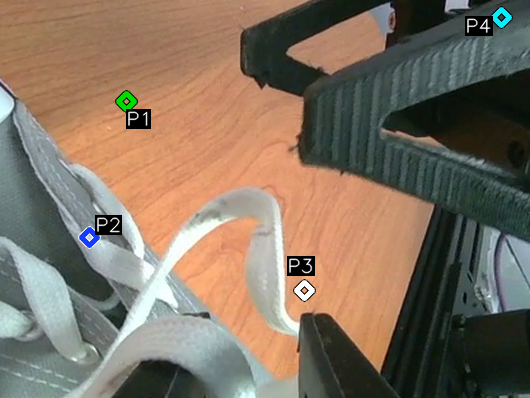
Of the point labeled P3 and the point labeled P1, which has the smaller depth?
The point labeled P1
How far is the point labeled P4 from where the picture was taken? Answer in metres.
0.088 m
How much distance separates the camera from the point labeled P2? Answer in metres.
0.128 m
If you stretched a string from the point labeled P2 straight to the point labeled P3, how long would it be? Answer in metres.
0.187 m
